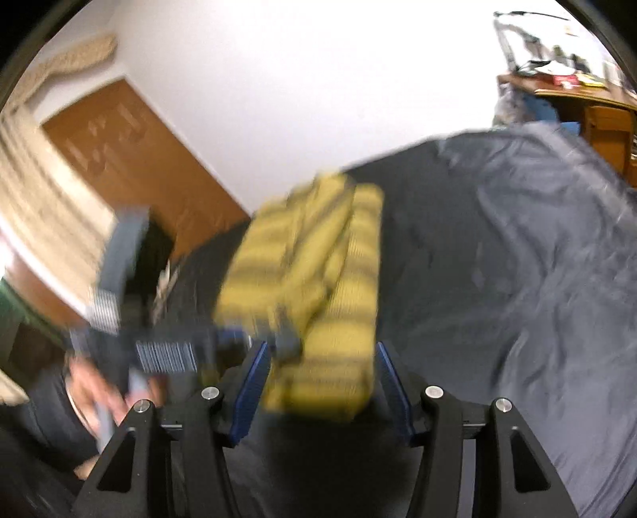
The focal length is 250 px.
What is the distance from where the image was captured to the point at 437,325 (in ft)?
0.74

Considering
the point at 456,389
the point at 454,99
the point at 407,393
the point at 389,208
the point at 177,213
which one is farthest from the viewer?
the point at 177,213

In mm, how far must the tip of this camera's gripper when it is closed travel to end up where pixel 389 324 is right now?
147

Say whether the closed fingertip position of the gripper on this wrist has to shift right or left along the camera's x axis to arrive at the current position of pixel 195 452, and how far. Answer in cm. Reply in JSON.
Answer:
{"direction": "left", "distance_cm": 3.4}

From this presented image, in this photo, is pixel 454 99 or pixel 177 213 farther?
pixel 177 213

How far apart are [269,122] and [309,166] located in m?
0.44

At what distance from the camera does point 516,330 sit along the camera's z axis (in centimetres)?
17.5

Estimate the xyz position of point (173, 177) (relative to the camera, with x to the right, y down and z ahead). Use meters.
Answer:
(-1.107, -0.754, 1.461)

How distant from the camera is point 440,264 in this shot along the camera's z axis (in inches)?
10.39

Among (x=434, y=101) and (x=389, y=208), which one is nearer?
(x=389, y=208)

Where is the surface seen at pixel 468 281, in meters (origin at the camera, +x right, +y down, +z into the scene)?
(0.158, 0.002, 0.234)

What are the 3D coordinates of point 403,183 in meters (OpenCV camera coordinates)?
(0.142, -0.167, 0.389)

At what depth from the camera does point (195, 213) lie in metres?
1.62

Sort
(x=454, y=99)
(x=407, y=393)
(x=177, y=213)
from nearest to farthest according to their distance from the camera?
1. (x=407, y=393)
2. (x=454, y=99)
3. (x=177, y=213)

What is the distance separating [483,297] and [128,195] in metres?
1.79

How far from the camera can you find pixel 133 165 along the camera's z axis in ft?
3.86

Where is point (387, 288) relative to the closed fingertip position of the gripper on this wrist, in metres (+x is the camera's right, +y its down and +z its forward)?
(0.076, -0.025, 0.158)

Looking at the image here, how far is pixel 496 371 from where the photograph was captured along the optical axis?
0.17 meters

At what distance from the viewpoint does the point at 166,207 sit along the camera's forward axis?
1.41 metres

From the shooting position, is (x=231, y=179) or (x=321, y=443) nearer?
(x=321, y=443)

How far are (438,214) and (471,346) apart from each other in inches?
7.65

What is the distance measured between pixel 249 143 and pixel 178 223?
76.2 centimetres

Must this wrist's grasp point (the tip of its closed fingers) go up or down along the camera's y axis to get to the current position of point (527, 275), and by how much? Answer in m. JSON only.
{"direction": "up", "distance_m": 0.040}

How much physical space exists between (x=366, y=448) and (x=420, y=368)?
0.09 meters

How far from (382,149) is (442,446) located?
1.66 metres

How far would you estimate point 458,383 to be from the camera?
181 mm

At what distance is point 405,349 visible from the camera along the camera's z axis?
23.0 centimetres
